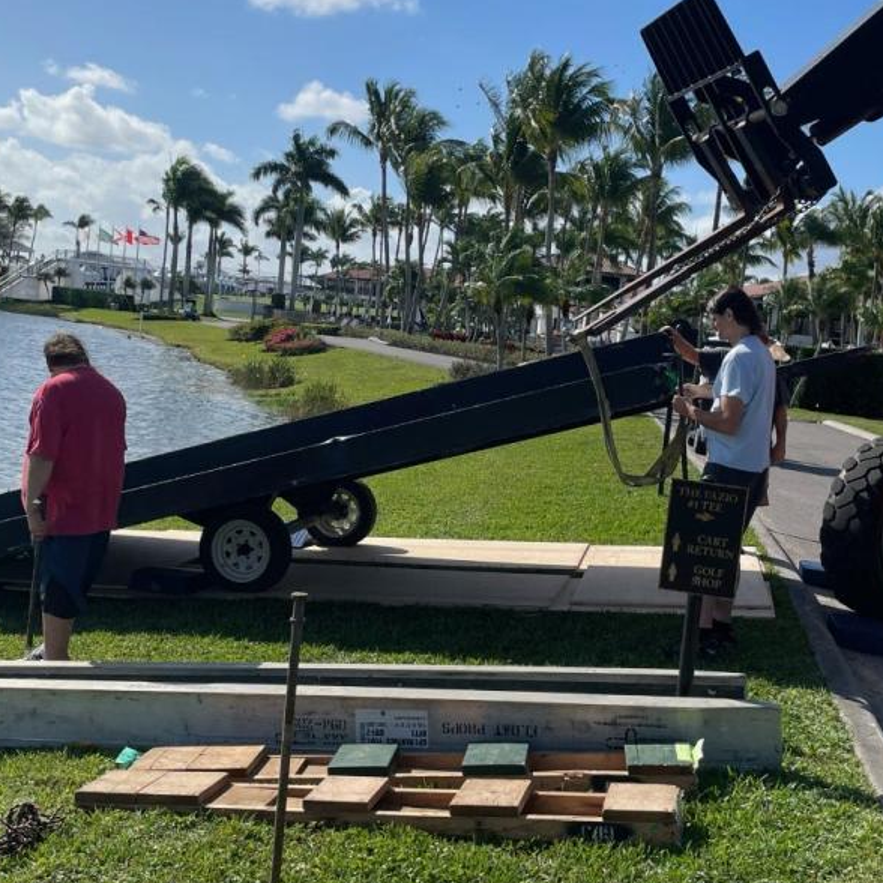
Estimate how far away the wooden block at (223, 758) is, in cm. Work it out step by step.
Endpoints: (192, 762), (264, 761)
True size ≈ 30.4 cm
Size in pixels = √((264 - 192)² + (762 - 761)²) = 72 px
Focal length ≈ 1170 px
Distance = focal length · true size / size in pixels = 1170 · 30.4 / 72 = 494.0 cm
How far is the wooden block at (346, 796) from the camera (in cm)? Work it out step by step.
Endpoints: (304, 796), (385, 795)
True size ≈ 30.6 cm
Size in pixels = √((385 - 304)² + (796 - 795)²) = 81 px
Distance = focal length · true size / size in pixels = 1170 · 30.6 / 81 = 442.0 cm
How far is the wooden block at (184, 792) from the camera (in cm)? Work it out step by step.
Endpoints: (141, 790), (223, 790)
True size ≈ 32.4 cm
Size in pixels = 223 - 141 = 82 px
Distance = focal length · true size / size in pixels = 1170 · 32.4 / 82 = 462.3 cm
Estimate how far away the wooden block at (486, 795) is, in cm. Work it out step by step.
Endpoints: (453, 797), (530, 797)
True size ≈ 28.9 cm
Size in pixels = 530 - 453 = 77 px
Distance = focal length · true size / size in pixels = 1170 · 28.9 / 77 = 439.1 cm
